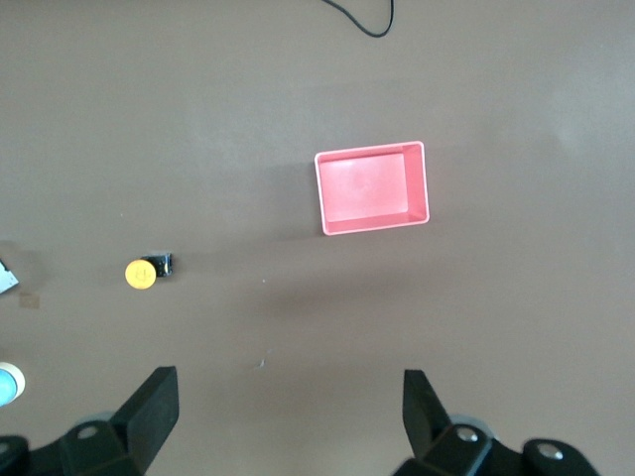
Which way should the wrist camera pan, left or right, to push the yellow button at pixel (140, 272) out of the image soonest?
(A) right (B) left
A
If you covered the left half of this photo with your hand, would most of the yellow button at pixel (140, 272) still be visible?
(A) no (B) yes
A
